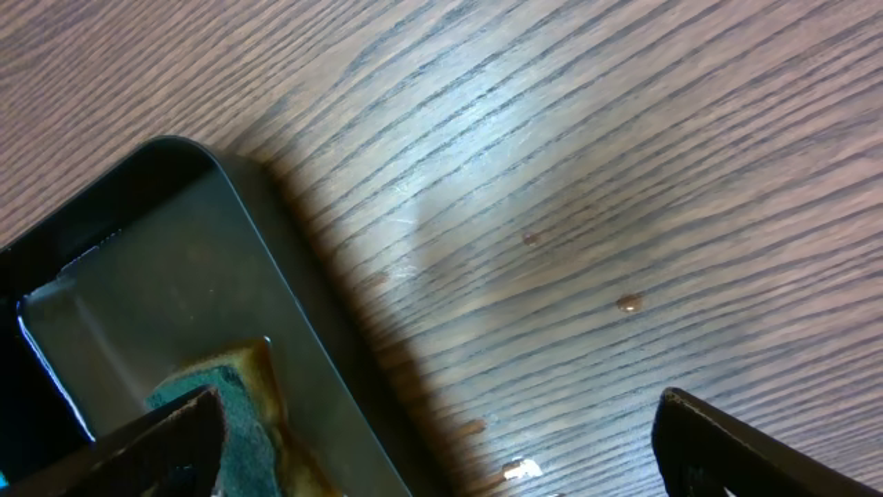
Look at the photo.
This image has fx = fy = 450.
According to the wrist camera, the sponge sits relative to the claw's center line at 103 millimetres down.
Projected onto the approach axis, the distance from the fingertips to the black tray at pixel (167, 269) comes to 121 millimetres.
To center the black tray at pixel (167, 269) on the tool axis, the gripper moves 133 millimetres to the left and 30 millimetres down.
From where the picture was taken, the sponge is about 200 millimetres away.
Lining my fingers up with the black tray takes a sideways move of 133 millimetres to the left.
